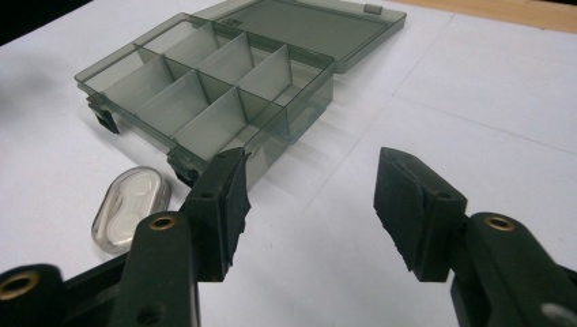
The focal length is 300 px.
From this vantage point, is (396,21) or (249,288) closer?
(249,288)

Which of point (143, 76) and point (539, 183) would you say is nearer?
point (539, 183)

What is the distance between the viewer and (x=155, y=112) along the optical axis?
0.233 meters

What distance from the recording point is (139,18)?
41.5 centimetres

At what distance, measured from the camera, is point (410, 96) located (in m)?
0.251

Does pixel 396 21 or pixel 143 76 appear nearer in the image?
pixel 143 76

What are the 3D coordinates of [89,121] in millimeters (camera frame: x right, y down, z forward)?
(-194, -40, 287)

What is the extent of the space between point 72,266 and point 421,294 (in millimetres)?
218

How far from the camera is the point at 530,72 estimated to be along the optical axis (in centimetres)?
24.9

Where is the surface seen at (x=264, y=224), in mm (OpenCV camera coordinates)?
(-15, 40, 196)

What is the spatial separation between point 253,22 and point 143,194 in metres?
0.258

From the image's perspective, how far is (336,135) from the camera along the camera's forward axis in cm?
23.4

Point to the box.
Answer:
(219, 75)

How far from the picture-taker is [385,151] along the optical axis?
0.097 metres

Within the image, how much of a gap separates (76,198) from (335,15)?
322 millimetres

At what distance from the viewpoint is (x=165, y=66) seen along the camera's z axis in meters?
0.272

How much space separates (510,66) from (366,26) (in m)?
0.143

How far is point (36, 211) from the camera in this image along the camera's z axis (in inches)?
8.95
